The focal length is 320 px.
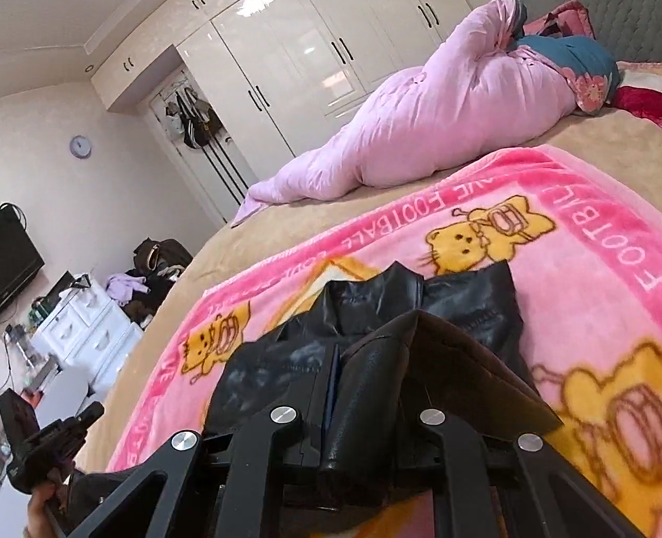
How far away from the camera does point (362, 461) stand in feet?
0.212

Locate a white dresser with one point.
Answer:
[82,327]

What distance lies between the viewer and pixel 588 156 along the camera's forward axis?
0.500m

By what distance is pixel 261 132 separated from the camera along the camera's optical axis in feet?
8.420

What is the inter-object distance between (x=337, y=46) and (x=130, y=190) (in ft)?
7.227

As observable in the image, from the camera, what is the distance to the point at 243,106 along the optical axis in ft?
8.018

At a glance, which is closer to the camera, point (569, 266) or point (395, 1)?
point (569, 266)

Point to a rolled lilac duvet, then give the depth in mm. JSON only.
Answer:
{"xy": [438, 133], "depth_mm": 715}

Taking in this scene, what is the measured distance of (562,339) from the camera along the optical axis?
26.0 cm

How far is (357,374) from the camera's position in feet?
0.304

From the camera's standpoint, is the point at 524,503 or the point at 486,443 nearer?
the point at 524,503

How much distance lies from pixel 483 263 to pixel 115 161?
316.3 cm

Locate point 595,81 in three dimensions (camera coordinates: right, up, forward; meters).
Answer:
(0.729, 0.543, 0.556)

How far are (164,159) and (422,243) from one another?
3.505 m

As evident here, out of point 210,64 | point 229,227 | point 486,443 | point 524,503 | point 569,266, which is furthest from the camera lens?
point 210,64

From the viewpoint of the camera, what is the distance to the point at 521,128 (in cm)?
67.3

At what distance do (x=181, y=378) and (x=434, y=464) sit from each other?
69.8 centimetres

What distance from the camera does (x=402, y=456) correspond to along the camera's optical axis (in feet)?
0.218

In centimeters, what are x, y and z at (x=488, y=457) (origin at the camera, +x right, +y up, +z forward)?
(3.7, -4.6, 6.1)
